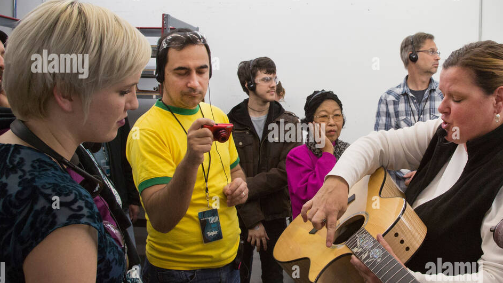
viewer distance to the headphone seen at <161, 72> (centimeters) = 157
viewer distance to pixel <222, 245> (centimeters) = 155
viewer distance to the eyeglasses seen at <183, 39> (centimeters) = 155
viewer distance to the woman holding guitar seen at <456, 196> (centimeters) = 126
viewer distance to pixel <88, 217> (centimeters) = 85
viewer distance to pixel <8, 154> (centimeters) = 87
